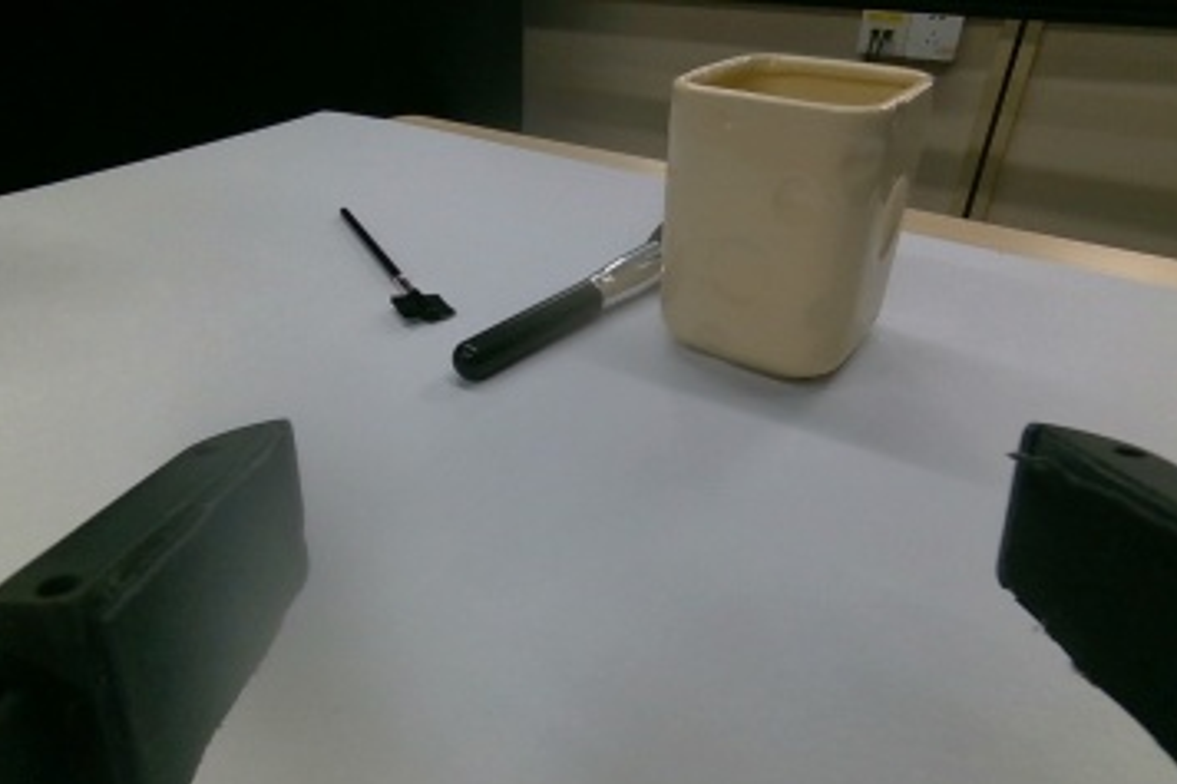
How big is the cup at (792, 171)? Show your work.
Actual size: about 13.3 cm
Endpoints: (773, 371), (804, 58)
Size in pixels = sqrt((804 - 773)^2 + (371 - 58)^2) = 315 px
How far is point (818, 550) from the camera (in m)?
0.219
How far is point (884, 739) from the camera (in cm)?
17.0
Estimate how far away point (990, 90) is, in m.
1.288
